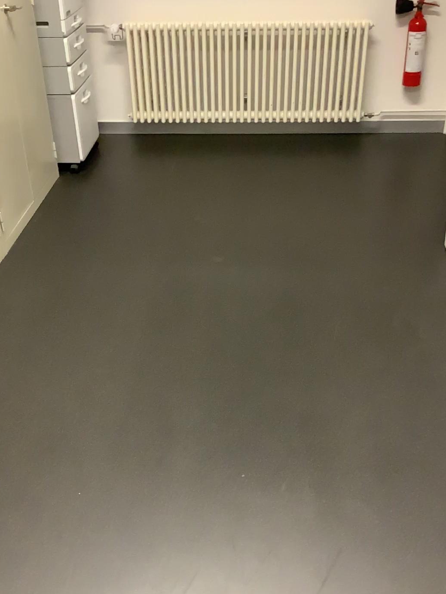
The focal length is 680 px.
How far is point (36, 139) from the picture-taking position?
358 centimetres

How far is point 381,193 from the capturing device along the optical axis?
3658 millimetres

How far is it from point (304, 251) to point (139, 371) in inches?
42.8

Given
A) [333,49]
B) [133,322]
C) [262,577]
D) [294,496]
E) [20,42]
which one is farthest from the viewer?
[333,49]

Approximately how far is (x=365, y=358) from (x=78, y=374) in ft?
3.29

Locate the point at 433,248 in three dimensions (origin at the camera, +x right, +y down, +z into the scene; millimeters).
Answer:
(954, -220, 3118)

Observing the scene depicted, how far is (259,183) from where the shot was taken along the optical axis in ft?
12.5

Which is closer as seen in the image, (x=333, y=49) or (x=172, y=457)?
(x=172, y=457)

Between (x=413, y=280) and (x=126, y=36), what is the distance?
2.46 metres

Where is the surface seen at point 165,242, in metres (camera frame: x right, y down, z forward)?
(-0.27, -0.26, 3.21)

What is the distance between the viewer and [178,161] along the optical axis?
414 cm

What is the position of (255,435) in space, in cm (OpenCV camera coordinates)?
(10, 42, 208)

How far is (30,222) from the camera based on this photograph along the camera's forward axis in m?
3.41

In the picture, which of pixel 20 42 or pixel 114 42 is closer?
pixel 20 42

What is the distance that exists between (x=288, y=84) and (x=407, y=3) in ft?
2.74

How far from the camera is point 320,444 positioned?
6.71 ft

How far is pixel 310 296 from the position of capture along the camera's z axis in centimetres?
277

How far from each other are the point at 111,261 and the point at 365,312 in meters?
1.15

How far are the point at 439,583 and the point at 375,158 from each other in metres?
2.96

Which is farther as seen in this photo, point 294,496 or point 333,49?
point 333,49

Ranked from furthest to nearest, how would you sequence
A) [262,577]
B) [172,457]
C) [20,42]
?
[20,42] > [172,457] > [262,577]

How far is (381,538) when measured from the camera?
175 cm

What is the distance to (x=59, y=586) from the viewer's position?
5.36 feet
